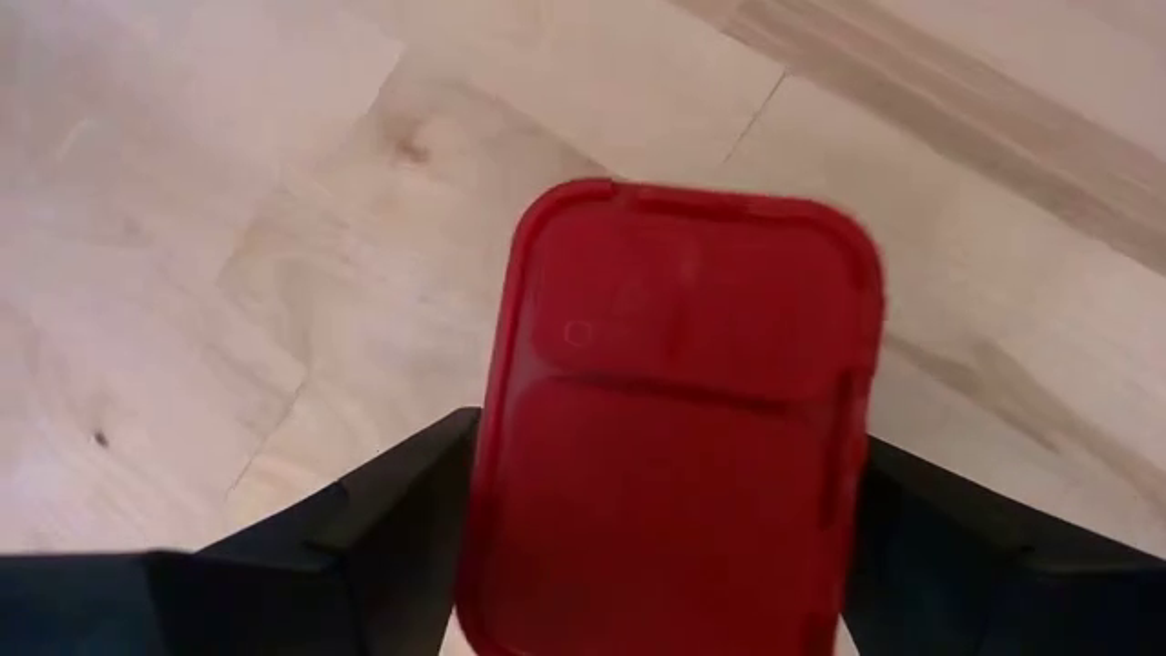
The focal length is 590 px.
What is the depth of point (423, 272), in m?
0.17
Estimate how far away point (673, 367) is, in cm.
7.7
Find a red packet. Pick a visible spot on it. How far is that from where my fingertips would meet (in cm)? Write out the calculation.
Where the fingertips would meet: pixel (642, 437), depth ~ 11.0 cm
Red packet: pixel (675, 420), depth ~ 7.7 cm
Forward = object depth - fingertip depth = 7.7 - 11.0 = -3.3 cm
Right of the fingertips ~ 0.1 cm
Down from the fingertips ~ -0.8 cm
Total distance = sqrt(forward**2 + right**2 + down**2) = sqrt((-3.3)**2 + 0.1**2 + (-0.8)**2) = 3.4 cm
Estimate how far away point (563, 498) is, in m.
0.08
